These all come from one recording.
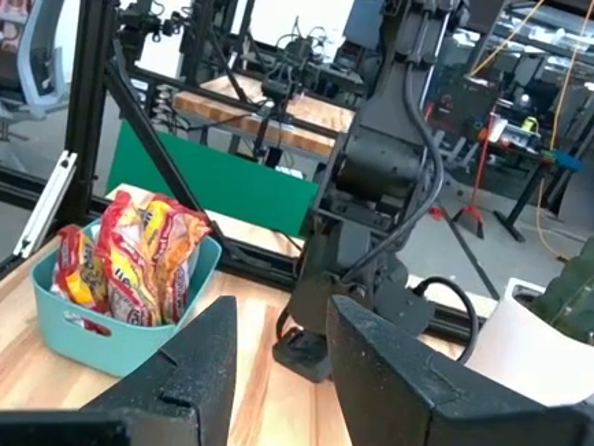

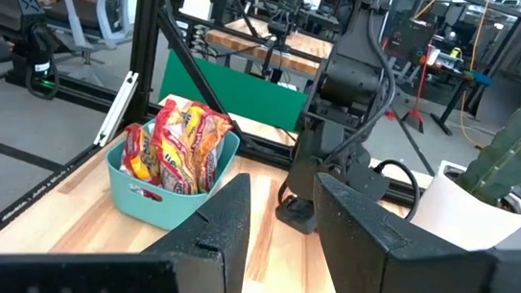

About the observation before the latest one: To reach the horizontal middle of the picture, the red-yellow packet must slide right.
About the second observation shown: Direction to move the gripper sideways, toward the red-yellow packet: left.
